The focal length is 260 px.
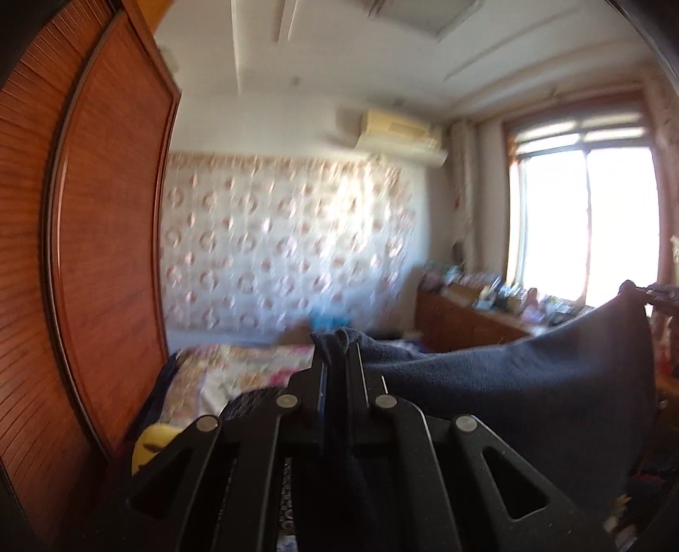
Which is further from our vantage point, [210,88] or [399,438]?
[210,88]

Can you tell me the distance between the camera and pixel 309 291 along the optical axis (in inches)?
86.41

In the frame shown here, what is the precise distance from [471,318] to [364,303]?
37.40 inches

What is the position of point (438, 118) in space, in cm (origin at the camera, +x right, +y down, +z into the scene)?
(103.3, -167.3, 215.2)

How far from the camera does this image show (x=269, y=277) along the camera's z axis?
81.67 inches

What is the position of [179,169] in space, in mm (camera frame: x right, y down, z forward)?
(-1294, -919, 1698)

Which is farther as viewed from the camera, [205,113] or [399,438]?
[205,113]

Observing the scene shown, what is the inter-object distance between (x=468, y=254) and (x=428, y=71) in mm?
1641

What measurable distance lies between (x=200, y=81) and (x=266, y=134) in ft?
2.625

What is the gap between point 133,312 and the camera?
29.39 inches

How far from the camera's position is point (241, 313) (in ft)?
6.726

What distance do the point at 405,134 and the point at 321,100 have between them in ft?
2.729

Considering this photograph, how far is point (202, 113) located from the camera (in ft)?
5.543

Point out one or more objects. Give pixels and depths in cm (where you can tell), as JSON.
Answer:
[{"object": "dark navy garment", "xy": [531, 382]}, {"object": "bed", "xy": [238, 365], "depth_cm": 122.6}]

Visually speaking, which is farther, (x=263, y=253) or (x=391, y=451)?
(x=263, y=253)

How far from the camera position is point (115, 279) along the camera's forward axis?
2.025 feet

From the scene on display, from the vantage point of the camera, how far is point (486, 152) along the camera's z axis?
1.917m

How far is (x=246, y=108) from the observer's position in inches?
70.89
